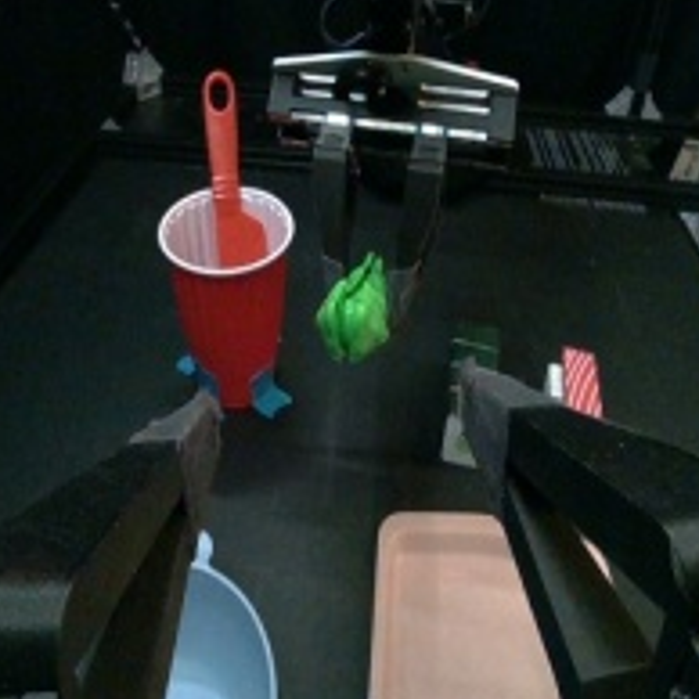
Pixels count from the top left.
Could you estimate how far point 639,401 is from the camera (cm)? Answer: 54.0 cm
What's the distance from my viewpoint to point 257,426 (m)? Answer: 0.495 m
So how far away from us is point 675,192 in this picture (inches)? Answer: 30.3 in
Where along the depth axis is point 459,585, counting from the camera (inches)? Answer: 15.9 in
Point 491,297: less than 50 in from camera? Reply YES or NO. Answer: YES
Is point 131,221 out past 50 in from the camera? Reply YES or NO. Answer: NO
